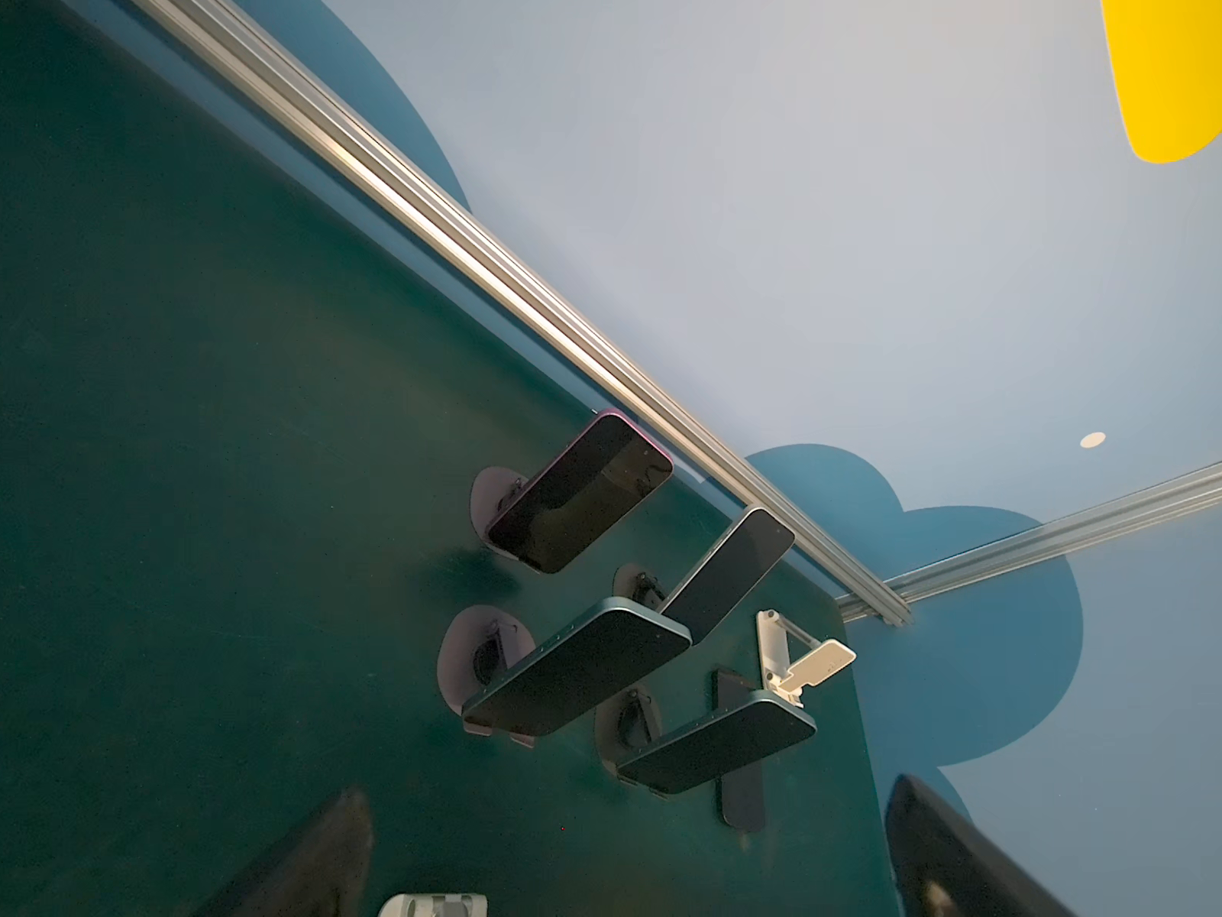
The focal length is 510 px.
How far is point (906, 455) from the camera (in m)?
0.651
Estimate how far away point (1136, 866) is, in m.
0.562
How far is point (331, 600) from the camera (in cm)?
32.3
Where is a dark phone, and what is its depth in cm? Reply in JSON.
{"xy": [610, 469], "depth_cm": 36.4}
